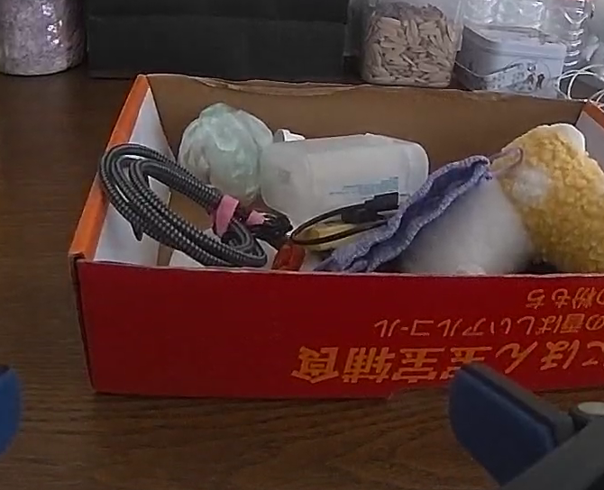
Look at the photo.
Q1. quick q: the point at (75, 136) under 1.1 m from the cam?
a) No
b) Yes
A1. b) Yes

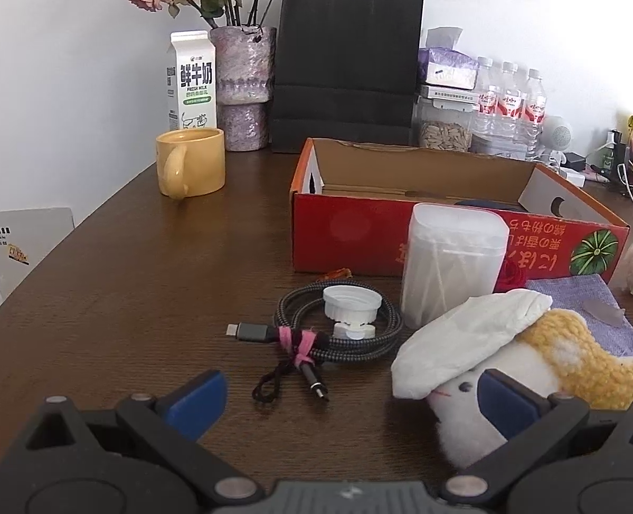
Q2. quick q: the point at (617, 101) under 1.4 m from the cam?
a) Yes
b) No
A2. a) Yes

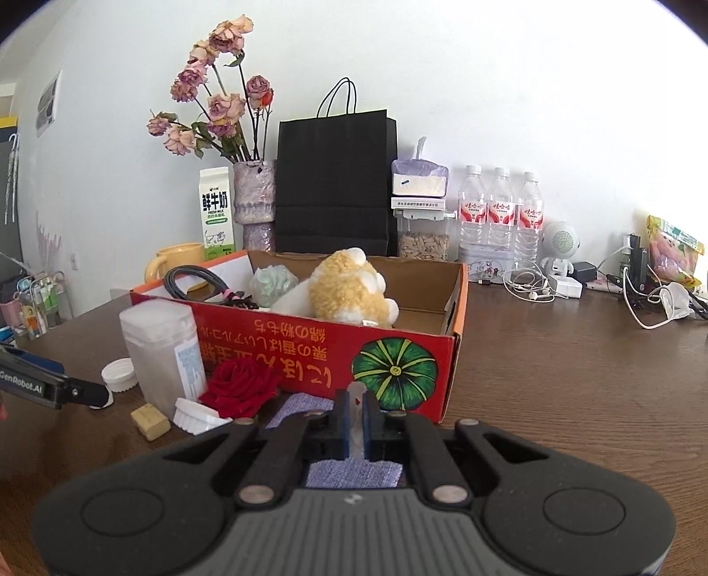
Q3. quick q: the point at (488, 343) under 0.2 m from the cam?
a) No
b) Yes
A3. a) No

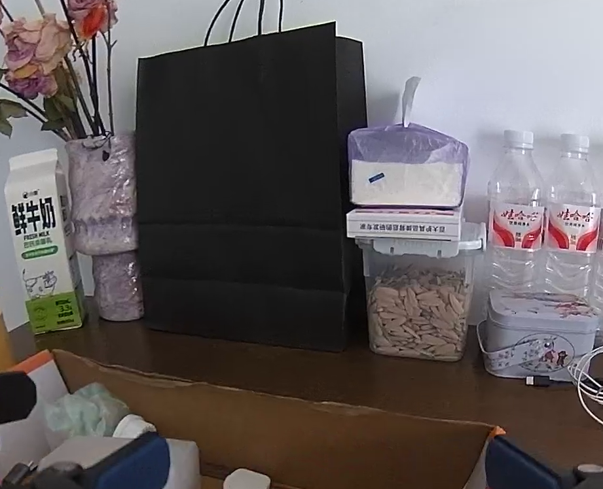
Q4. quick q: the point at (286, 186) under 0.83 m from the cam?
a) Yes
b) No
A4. a) Yes

